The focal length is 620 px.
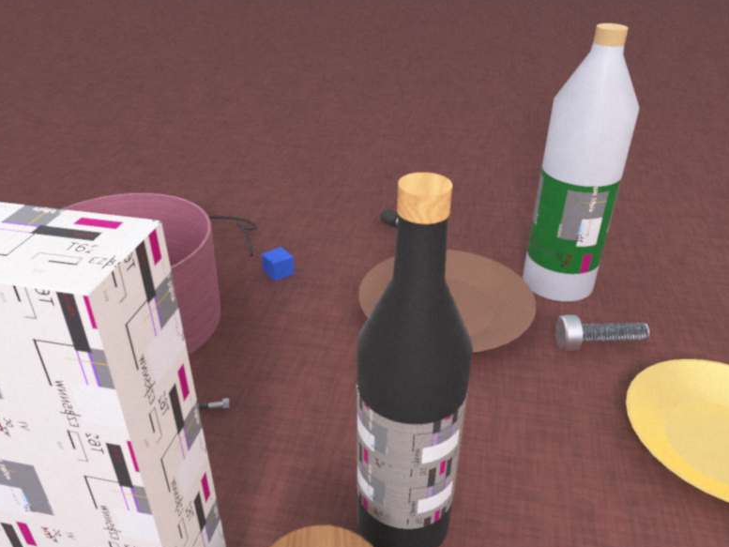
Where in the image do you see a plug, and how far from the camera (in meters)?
(389,218), 0.906 meters

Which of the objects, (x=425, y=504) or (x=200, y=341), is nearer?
(x=425, y=504)

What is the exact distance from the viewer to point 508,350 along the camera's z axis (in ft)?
2.259

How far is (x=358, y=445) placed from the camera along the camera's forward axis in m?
0.451

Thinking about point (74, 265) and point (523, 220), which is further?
point (523, 220)

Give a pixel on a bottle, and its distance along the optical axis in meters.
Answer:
(412,383), 0.380 meters

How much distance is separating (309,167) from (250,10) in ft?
4.460

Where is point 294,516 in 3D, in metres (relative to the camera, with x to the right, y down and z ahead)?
(-0.058, 0.200, 0.514)

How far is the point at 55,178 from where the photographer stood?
104.6 cm

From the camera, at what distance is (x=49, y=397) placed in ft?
0.850

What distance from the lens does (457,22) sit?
2.048 meters

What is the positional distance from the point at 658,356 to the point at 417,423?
1.324 feet

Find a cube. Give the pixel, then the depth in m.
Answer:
[278, 264], 0.785 m

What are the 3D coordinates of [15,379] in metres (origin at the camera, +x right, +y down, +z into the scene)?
(-0.144, 0.044, 0.257)

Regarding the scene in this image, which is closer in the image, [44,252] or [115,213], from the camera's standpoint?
[44,252]

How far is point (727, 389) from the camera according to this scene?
62.3 cm

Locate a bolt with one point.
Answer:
[579, 332]

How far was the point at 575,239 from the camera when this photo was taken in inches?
28.23

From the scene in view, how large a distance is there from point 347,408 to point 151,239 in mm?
390

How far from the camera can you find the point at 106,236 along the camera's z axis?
0.254 metres

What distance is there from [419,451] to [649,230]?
0.653 meters
